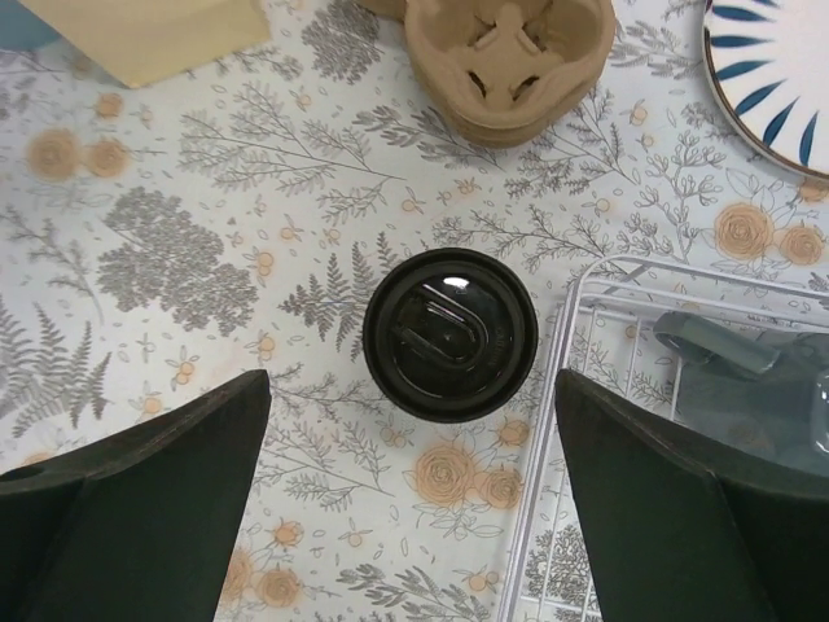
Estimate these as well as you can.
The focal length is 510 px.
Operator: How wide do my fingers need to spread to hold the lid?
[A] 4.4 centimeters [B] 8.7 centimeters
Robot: [B] 8.7 centimeters
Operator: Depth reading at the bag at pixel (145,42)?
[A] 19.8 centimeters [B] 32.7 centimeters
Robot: [B] 32.7 centimeters
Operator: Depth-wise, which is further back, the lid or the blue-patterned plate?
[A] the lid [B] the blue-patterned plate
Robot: [B] the blue-patterned plate
